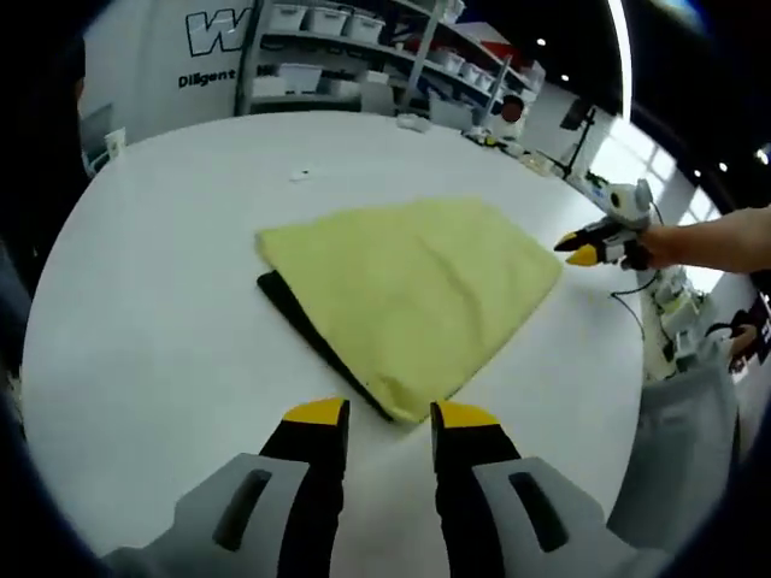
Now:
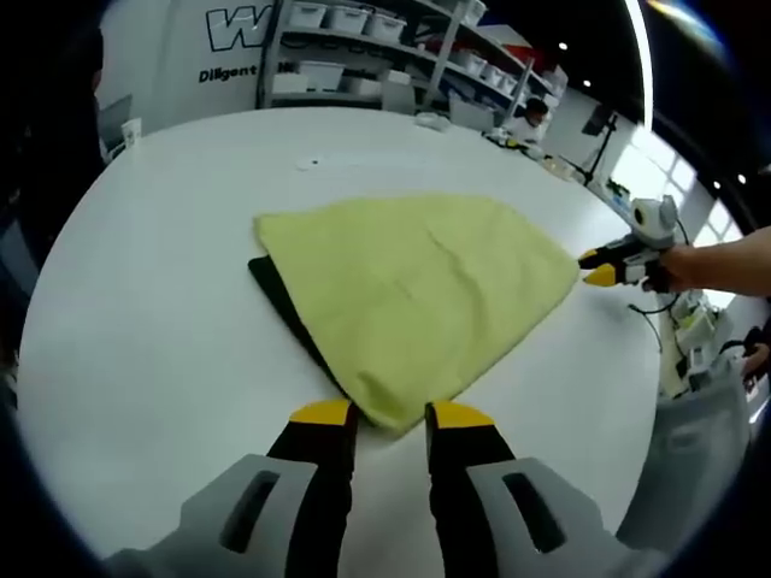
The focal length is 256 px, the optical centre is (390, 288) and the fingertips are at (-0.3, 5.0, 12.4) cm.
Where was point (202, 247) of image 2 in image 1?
[207, 263]
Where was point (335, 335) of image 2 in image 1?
[350, 344]
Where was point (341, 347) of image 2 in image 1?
[357, 354]
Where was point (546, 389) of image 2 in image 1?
[538, 379]
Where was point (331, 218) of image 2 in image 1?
[330, 230]
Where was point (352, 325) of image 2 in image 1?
[365, 334]
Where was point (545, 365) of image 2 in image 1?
[535, 357]
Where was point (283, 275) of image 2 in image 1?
[294, 289]
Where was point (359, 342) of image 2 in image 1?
[375, 349]
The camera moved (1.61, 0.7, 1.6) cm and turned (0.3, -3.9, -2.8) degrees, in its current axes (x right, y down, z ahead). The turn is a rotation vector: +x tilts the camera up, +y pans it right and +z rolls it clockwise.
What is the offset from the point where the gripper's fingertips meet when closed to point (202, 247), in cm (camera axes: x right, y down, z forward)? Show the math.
In image 1: (207, 263)
Lens distortion: too large to triangulate
Depth ~ 18.2 cm
Right of the camera ~ -16.8 cm
Down from the camera ~ -3.6 cm
Offset = (right, down, depth) - fingertips = (-16.8, -3.6, 18.2) - (-0.3, 5.0, 12.4) = (-16.5, -8.6, 5.8) cm
If I closed now, would that point be between the fingertips? no
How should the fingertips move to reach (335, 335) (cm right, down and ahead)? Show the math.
In image 1: (350, 344)
Lens distortion: small
With the camera's turn undone = (350, 344) rotated by (-0.3, 3.9, 2.8) degrees = (365, 343)
Disparity in x = 365 - 335 = 30 px
Pixels from centre = 365 - 390 = -25 px
Depth = (focal length * move right - pixels from centre * move ahead) / disparity = (256 * 1.61 - (-25) * 1.6) / 30 = (412.16 - (-40)) / 30 = 452.16 / 30 = 15.1 cm
Right of the camera = (x - centre x) * depth / focal length = (335 - 390) * 15.1 / 256 = -3.2 cm
Down from the camera = (y - centre y) * depth / focal length = (335 - 288) * 15.1 / 256 = 2.8 cm
Offset = (right, down, depth) - fingertips = (-3.2, 2.8, 15.1) - (-0.3, 5.0, 12.4) = (-2.9, -2.2, 2.7) cm
If I closed now, would that point be between the fingertips? no
